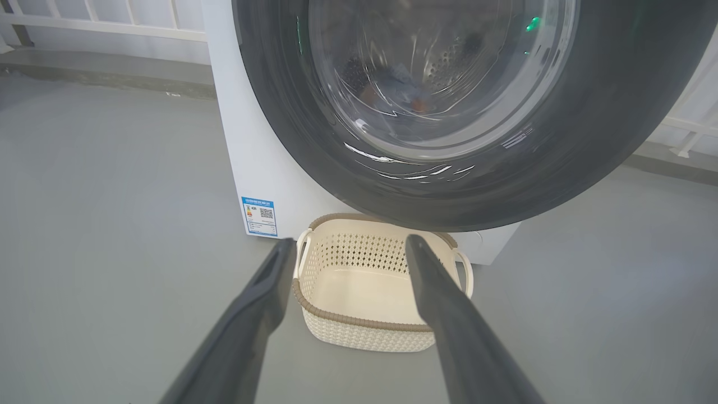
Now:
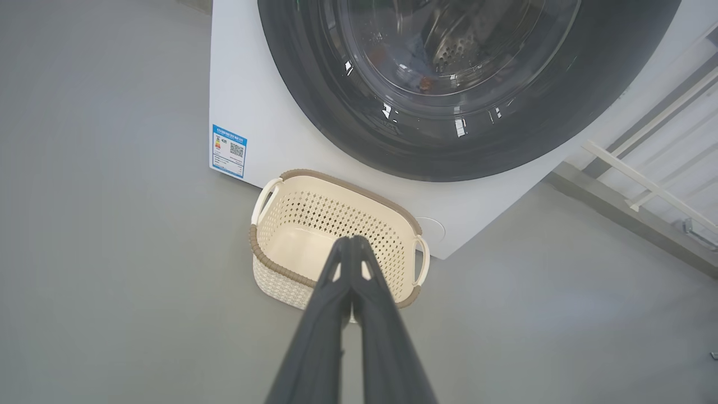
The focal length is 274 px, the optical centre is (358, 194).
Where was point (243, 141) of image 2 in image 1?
[270, 204]
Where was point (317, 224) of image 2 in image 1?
[354, 261]
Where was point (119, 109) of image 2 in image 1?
[160, 203]
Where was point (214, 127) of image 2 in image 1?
[243, 198]
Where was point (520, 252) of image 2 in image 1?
[571, 236]
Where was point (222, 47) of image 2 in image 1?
[232, 130]
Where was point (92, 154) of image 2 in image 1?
[145, 249]
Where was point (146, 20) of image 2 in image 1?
[165, 119]
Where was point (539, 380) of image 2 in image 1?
[630, 369]
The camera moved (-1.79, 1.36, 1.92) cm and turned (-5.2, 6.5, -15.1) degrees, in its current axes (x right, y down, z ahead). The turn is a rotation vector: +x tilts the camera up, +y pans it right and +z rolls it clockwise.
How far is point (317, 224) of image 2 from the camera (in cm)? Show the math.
Same point in image 1: (354, 261)
Lens distortion: small
With the camera's turn undone = (354, 261) rotated by (5.2, -6.5, 15.1) degrees = (309, 229)
Parallax in x = 309 - 317 = -8 px, too small to triangulate
Estimated depth ≈ 57.5 cm
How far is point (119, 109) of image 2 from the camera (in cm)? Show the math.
Same point in image 1: (160, 203)
Lens distortion: too large to triangulate
Estimated depth ≈ 57.8 cm
